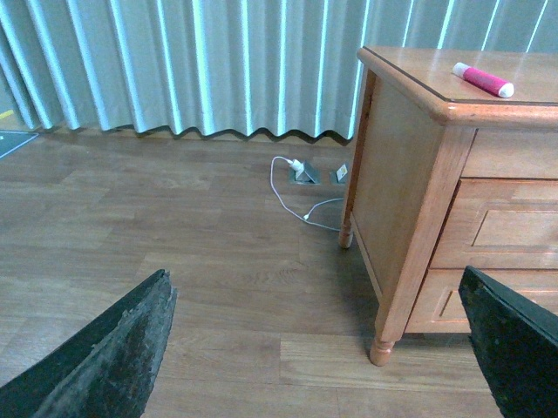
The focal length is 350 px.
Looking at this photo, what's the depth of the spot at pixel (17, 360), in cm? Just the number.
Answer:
66.5
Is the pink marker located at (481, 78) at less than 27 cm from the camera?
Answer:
nope
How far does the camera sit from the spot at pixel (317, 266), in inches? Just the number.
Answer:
36.0
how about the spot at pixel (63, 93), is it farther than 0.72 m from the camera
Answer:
yep
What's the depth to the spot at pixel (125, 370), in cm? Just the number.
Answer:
7.7
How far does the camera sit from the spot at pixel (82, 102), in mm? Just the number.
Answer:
1512
